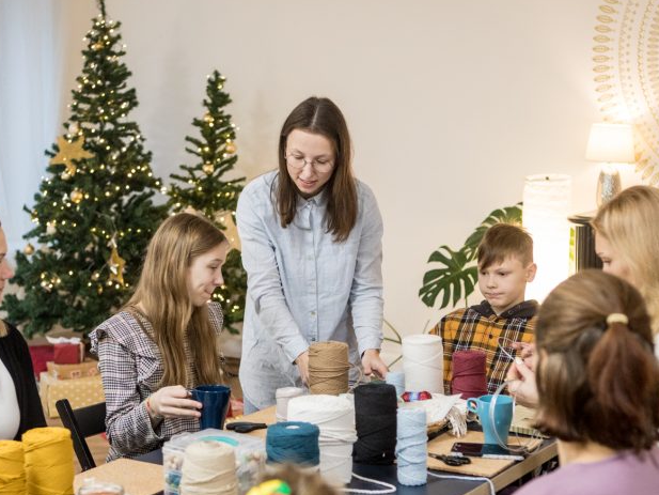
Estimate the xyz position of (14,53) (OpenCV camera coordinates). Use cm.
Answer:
(-195, -120, 655)

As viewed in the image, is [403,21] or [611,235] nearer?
[611,235]

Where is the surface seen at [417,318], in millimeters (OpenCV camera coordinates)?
(491, 395, 5949)

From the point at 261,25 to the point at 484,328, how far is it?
352cm

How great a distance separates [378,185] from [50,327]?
2051 mm

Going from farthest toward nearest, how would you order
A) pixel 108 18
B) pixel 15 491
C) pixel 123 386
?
pixel 108 18 > pixel 123 386 > pixel 15 491

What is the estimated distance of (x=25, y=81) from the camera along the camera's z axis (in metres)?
6.57

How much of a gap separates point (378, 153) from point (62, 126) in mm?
2171

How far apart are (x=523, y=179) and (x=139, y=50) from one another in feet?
9.40

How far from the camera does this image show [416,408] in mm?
2293

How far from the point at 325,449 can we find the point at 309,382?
439 mm

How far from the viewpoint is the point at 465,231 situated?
571 centimetres

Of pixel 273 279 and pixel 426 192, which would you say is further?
pixel 426 192

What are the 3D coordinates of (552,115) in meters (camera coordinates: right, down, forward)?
(1.13, -0.67, 5.39)

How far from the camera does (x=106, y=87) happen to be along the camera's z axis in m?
6.04

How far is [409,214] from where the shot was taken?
19.5ft

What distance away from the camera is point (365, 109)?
602 centimetres

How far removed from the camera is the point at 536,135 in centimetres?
545

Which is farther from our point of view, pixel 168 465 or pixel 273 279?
pixel 273 279

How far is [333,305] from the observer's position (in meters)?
3.07

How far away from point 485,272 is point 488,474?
4.09 ft

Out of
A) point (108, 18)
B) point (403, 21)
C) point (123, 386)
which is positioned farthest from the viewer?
point (108, 18)

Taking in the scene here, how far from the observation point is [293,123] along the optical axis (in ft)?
9.62
